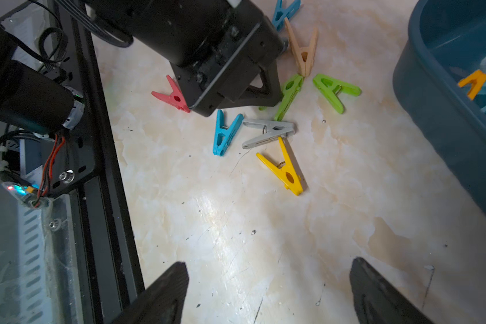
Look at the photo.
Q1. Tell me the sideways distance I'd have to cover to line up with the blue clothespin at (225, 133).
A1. From here, 5.0 centimeters to the left.

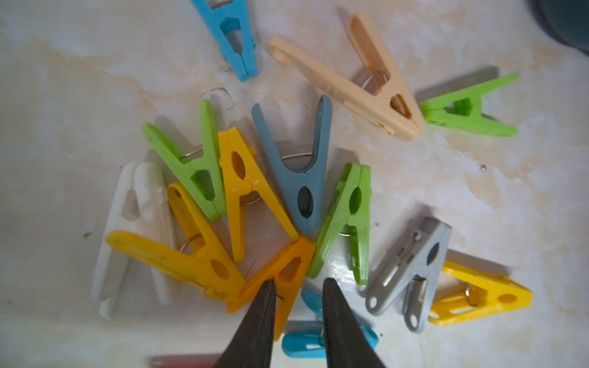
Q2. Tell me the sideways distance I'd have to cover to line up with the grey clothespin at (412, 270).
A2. From here, 5.6 centimeters to the right.

